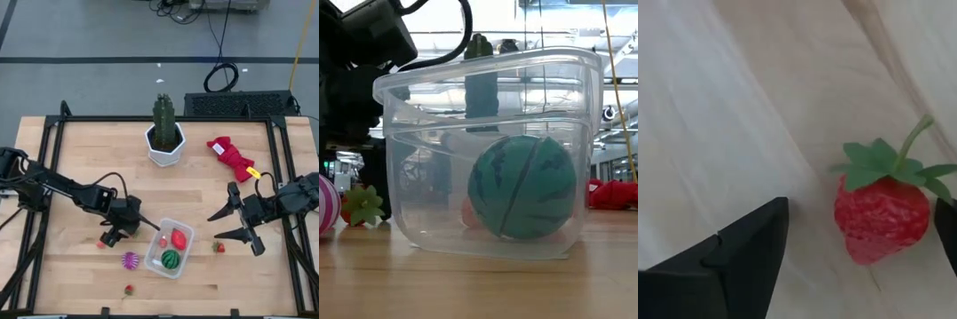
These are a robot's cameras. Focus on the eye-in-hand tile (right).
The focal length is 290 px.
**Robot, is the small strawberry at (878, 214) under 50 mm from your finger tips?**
yep

